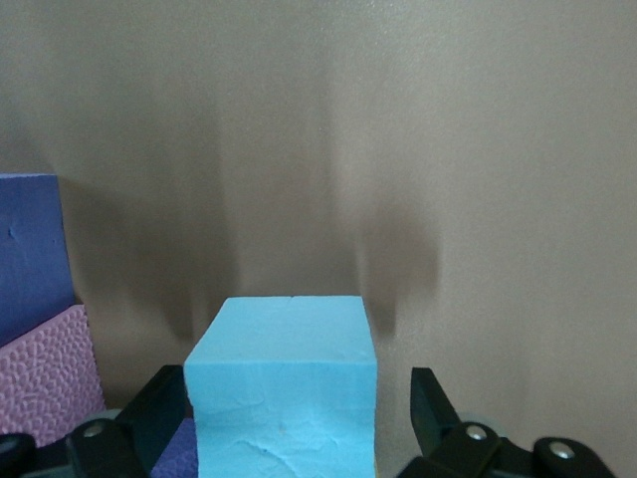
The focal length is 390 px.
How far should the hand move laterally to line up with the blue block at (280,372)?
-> Left: 0.2 cm.
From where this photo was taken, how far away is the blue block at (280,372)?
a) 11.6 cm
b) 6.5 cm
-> a) 11.6 cm
